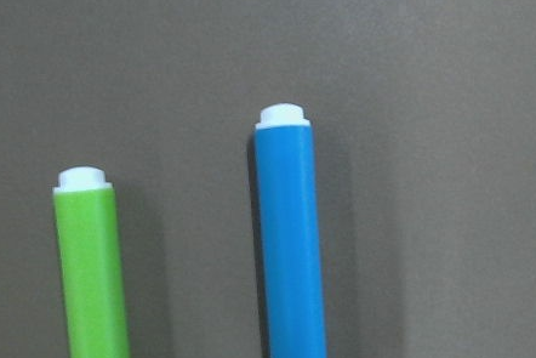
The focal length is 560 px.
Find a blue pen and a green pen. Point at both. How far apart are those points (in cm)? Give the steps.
Blue pen: pixel (290, 287), depth ≈ 15.1 cm
Green pen: pixel (97, 325), depth ≈ 15.2 cm
Gap in the image plane ≈ 5.3 cm
Depth gap = 15.2 - 15.1 = 0.1 cm
Total distance = √(gap in the image plane² + depth gap²) = √(5.3² + 0.1²) = 5.3 cm
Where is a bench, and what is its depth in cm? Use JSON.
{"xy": [478, 80], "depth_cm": 16.8}
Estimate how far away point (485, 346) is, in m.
0.169
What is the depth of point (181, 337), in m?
0.165
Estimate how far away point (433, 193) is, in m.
0.168
